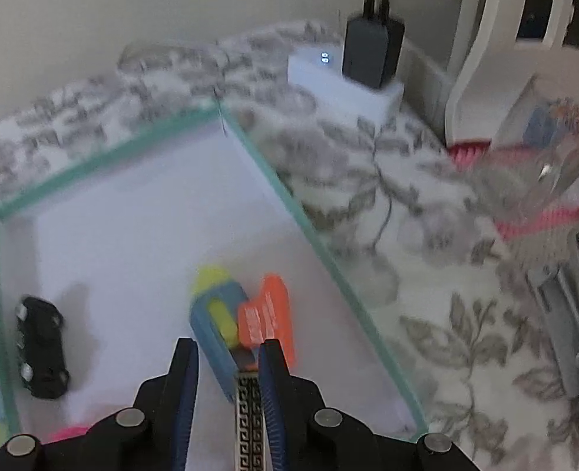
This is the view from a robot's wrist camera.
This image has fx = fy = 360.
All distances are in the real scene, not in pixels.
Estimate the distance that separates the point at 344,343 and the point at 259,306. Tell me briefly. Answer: Around 6.0 centimetres, point to point.
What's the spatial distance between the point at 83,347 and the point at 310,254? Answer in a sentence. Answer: I get 17.0 centimetres.
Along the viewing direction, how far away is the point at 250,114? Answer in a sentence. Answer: The point at 250,114 sits about 33.4 centimetres away.
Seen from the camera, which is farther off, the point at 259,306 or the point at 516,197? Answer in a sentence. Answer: It's the point at 516,197.
